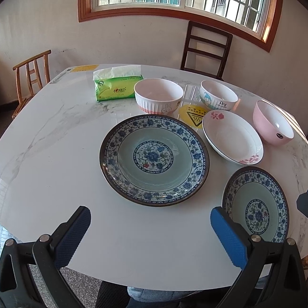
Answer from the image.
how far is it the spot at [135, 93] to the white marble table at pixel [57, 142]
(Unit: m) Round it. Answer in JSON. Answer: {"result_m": 0.21}
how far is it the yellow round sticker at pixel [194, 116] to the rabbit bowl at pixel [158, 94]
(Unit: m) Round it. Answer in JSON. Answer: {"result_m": 0.11}
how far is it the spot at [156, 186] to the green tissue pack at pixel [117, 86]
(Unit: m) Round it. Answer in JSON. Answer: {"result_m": 0.27}
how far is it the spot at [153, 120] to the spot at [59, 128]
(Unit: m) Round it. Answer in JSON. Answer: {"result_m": 0.23}
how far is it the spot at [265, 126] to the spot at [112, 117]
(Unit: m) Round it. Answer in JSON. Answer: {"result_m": 0.38}
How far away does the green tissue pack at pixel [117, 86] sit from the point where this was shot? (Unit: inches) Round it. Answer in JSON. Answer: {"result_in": 13}
